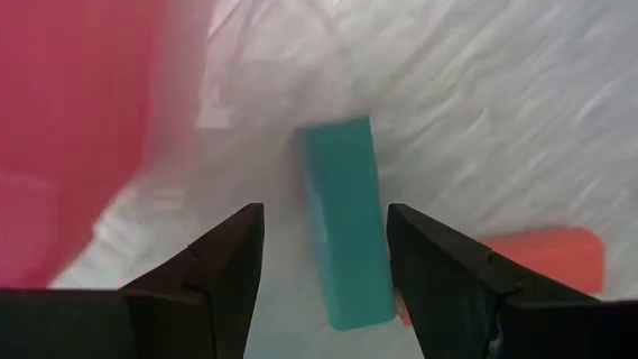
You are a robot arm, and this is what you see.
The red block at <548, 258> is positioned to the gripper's right.
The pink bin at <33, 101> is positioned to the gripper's left.
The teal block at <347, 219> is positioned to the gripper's right.
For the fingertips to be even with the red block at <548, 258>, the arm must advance 1.5 cm.
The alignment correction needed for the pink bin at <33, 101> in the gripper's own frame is 9.6 cm left and 3.2 cm up.
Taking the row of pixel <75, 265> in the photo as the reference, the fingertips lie above it.
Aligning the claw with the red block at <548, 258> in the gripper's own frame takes 8.7 cm right and 2.3 cm down.
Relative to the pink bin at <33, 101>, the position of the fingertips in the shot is lower.
